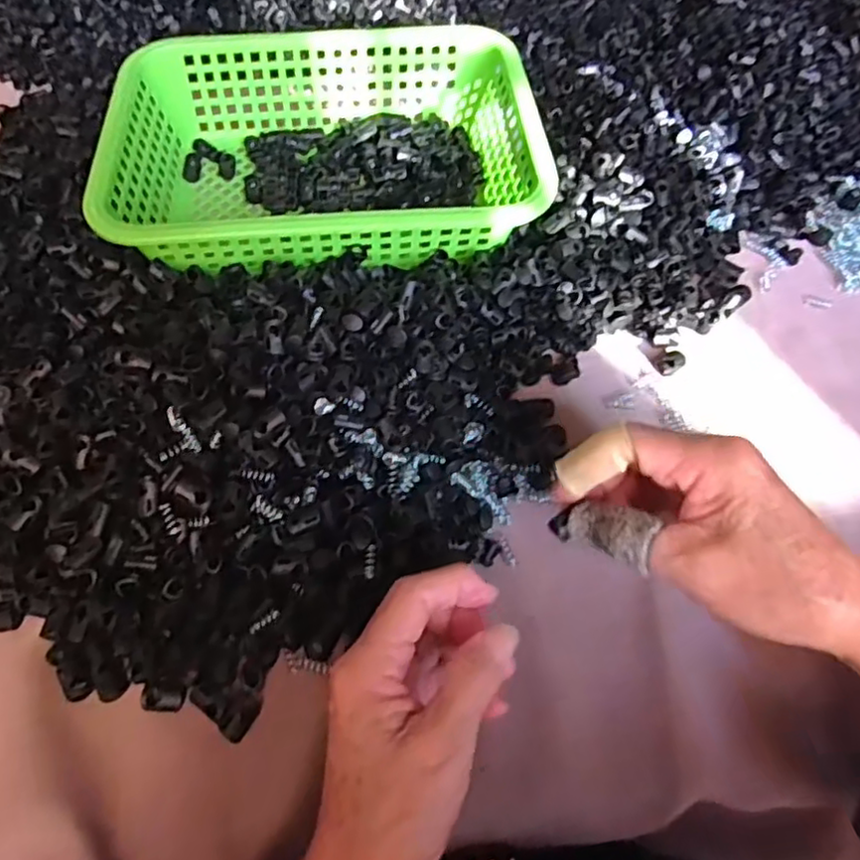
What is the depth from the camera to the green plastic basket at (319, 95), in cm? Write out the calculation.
Edge pixels: (83, 192), (557, 175)
Physical span parallel to the image plane ≈ 35.0 cm
Apparent span = √((557 − 83)² + (192 − 175)²) = 474 px
Focal length ≈ 650 px
Depth = focal length × physical span / apparent span = 650 × 35.0 / 474 = 48.0 cm
